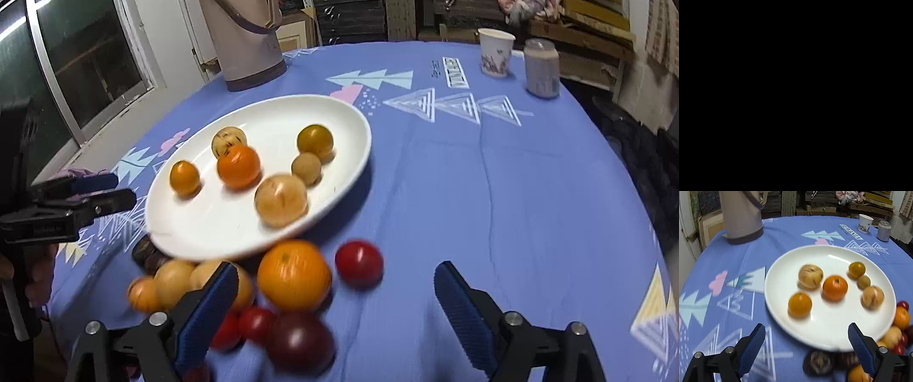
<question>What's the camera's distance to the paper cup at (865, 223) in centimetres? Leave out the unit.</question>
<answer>45.1</answer>
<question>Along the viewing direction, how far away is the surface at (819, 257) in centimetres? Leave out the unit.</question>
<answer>30.0</answer>
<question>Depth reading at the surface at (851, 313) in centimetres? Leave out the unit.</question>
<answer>19.8</answer>
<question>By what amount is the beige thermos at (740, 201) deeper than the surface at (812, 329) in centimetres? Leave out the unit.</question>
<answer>12.4</answer>
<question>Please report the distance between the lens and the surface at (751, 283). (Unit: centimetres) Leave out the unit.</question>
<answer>26.7</answer>
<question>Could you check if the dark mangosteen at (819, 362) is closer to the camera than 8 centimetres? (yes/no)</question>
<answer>No.</answer>
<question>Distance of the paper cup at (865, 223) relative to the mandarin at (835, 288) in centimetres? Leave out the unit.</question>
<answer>46.5</answer>
